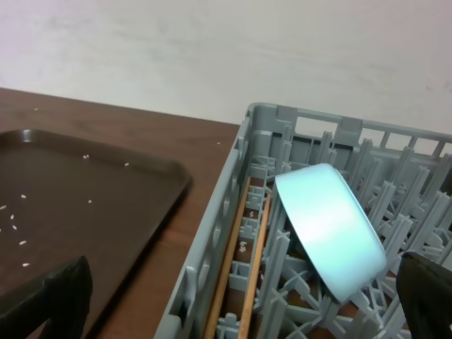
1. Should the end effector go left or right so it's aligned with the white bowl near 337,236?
right
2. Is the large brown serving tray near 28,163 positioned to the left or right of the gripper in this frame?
left
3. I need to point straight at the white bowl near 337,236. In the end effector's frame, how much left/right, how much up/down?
6.7 centimeters to the right and 6.2 centimeters down
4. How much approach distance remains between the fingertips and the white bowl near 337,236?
10.4 centimeters
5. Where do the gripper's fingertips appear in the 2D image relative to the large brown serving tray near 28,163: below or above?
below
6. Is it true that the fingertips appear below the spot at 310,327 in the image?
no
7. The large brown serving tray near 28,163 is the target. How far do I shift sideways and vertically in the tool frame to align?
29.3 centimeters to the left and 9.4 centimeters down
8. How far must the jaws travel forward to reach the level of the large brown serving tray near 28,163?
30.4 centimeters
